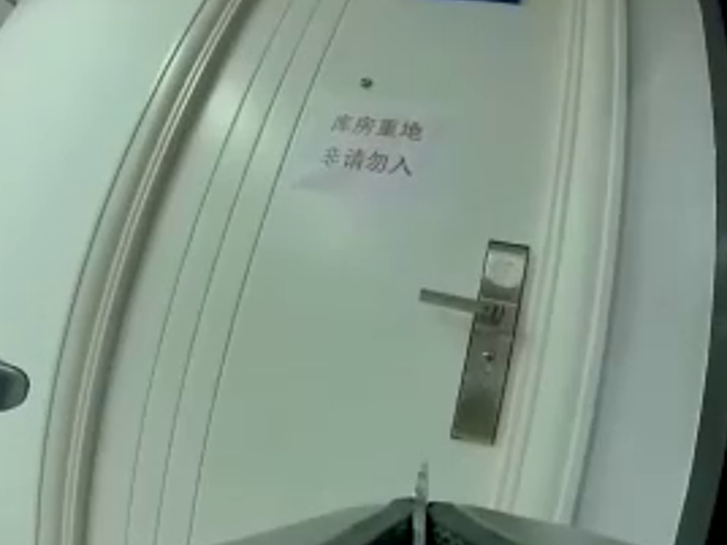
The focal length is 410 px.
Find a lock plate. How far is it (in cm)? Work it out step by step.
Position in the image: (489, 337)
Edges: (472, 440), (509, 245)
Apparent size = √((509 − 472)² + (440 − 245)²) = 198 px
Physical size ≈ 34.0 cm
Distance from the camera = focal length × physical size / apparent size = 410 × 34.0 / 198 = 70.4 cm
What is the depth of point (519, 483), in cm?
59.6
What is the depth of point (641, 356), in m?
0.625
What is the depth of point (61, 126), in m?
0.872
